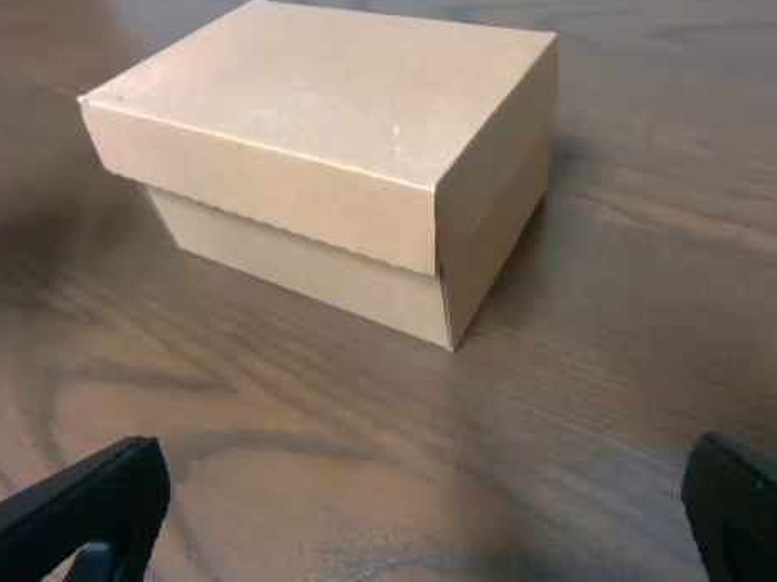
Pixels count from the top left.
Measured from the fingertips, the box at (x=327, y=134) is 157 mm away.
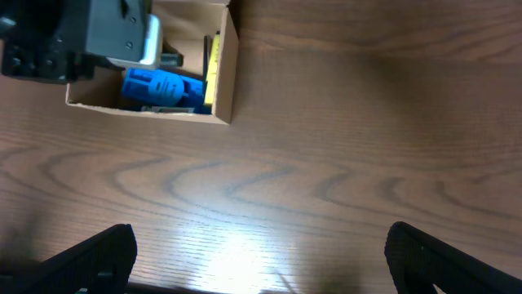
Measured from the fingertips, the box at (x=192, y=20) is 343 mm away.
